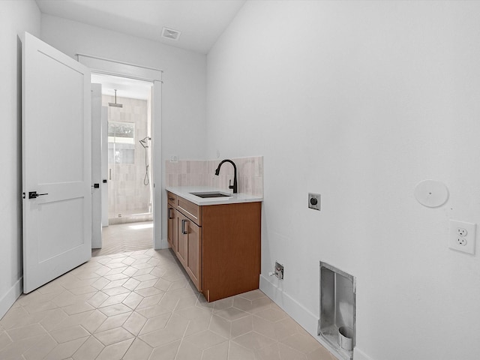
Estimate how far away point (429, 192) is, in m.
1.02
